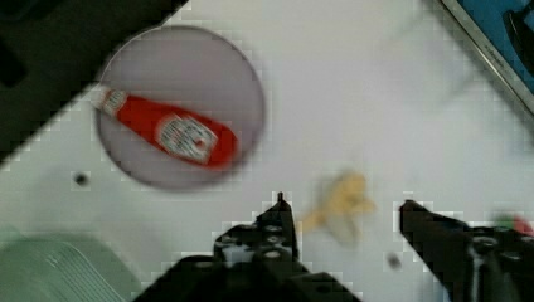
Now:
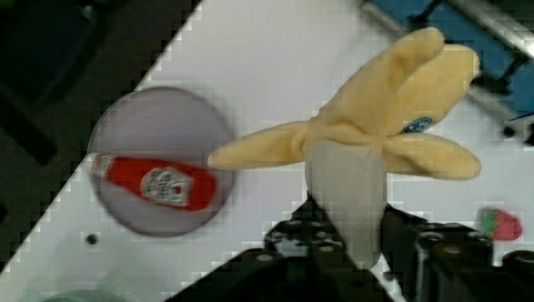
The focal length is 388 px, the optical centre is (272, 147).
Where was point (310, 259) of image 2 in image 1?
on the gripper
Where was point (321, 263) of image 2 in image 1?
on the gripper
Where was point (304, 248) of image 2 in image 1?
on the gripper
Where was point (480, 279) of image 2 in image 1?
on the gripper
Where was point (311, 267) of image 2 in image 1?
on the gripper
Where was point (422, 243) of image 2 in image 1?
on the gripper
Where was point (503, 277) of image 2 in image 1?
on the gripper
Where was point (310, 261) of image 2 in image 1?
on the gripper
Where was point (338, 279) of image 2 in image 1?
on the gripper
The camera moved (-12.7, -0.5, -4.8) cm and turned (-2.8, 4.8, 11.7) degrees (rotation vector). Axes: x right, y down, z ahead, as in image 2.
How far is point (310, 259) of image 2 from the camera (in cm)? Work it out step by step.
Same point in image 1: it moves with the camera, so can't triangulate
Estimated depth ≈ 10.7 cm
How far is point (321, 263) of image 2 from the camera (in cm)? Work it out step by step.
Same point in image 1: it moves with the camera, so can't triangulate
Estimated depth ≈ 10.3 cm
